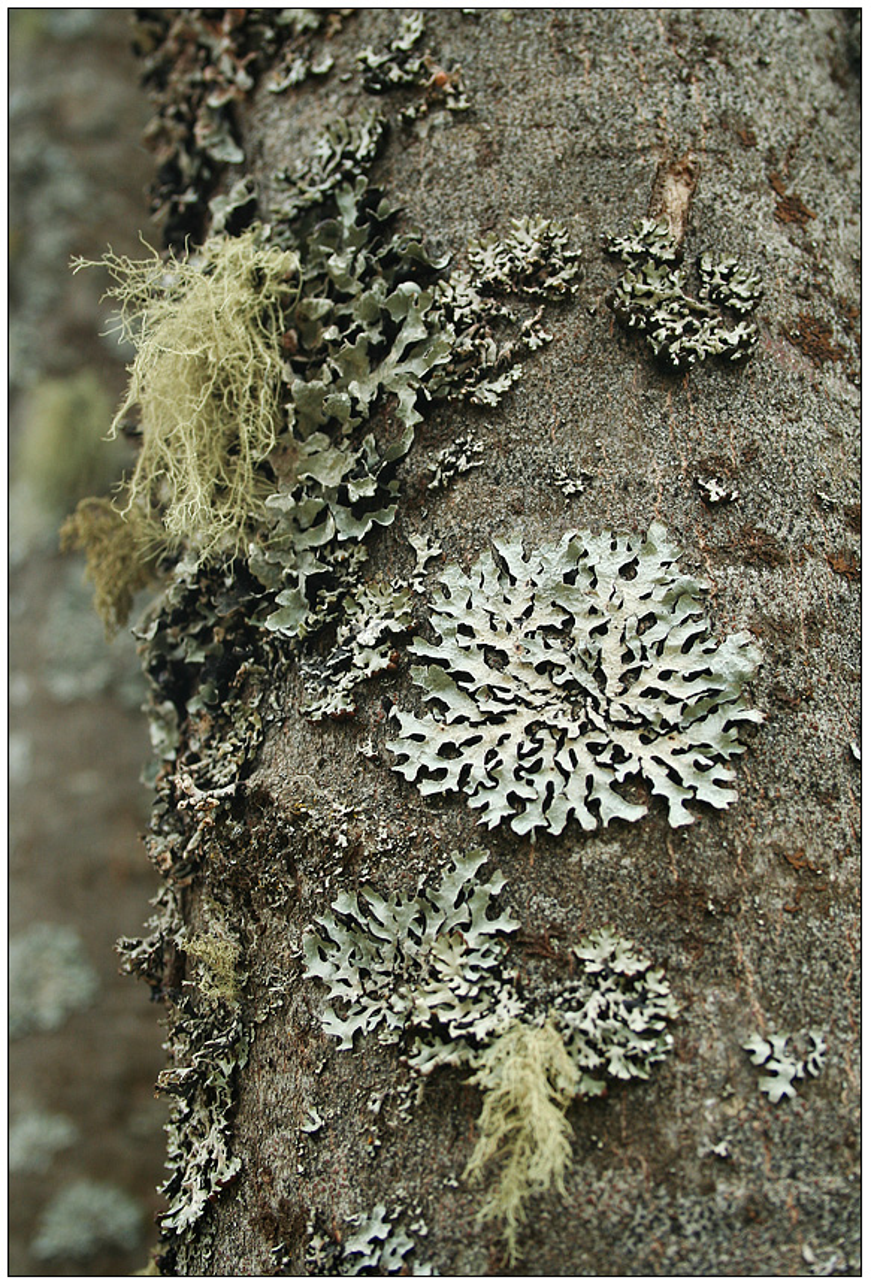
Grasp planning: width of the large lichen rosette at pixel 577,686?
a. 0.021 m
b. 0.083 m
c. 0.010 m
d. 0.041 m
b

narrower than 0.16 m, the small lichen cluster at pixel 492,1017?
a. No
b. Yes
b

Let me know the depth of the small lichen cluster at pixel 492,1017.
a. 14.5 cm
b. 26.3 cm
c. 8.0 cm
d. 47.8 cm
b

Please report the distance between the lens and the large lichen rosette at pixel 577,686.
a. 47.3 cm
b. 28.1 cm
b

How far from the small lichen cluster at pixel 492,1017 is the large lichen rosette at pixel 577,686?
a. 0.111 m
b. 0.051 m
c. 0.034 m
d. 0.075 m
d

